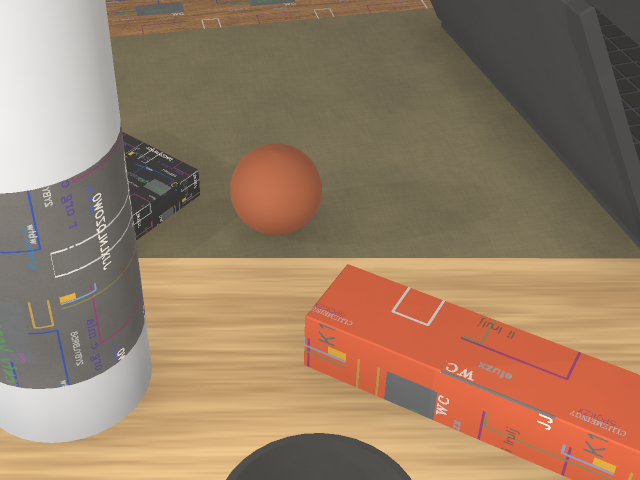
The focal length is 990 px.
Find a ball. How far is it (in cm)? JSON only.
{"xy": [276, 189], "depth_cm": 57.5}
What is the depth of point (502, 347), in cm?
49.2
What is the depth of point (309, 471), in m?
0.387
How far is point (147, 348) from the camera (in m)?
0.508
